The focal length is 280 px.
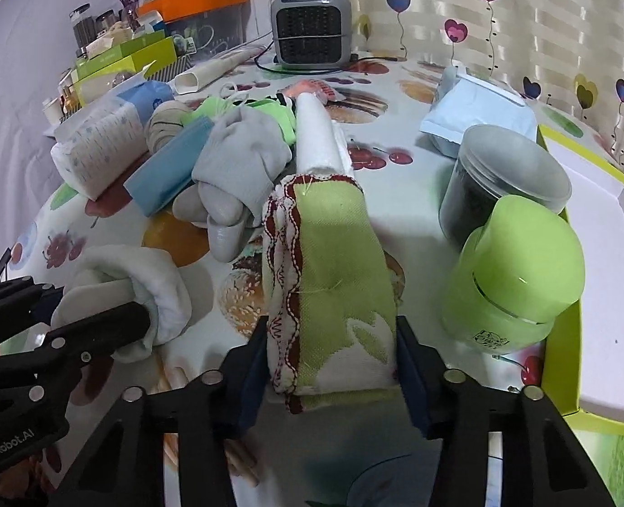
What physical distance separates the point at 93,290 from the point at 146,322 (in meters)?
0.03

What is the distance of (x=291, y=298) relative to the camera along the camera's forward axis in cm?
10.4

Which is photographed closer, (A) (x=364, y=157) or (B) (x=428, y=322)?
(B) (x=428, y=322)

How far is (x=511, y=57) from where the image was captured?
13.59 inches

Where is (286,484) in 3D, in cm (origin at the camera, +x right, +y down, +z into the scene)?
(-1.2, 9.6, 8.6)

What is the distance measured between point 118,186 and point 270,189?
0.603 feet

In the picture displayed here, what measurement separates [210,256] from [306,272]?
0.08 m

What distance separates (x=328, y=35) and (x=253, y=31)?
44.8cm

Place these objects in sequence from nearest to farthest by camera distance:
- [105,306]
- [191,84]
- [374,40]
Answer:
1. [105,306]
2. [191,84]
3. [374,40]

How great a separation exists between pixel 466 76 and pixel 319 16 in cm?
25.2

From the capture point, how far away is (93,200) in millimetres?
213

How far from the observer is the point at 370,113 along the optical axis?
25.7cm

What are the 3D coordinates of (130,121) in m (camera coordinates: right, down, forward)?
(-0.186, -0.132, 0.214)

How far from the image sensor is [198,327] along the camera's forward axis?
13.4 centimetres

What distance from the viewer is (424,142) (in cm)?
22.2

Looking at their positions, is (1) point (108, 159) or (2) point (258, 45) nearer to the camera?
(1) point (108, 159)

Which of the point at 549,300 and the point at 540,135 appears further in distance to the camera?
the point at 540,135

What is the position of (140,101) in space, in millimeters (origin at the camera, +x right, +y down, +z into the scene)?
(-181, -156, 217)

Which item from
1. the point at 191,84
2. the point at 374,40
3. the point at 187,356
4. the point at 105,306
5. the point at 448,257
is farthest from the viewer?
the point at 374,40

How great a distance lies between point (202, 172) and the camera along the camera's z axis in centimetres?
14.1

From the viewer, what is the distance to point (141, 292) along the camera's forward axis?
109 millimetres

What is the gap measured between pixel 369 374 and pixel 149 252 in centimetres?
11.0

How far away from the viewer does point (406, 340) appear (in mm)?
93
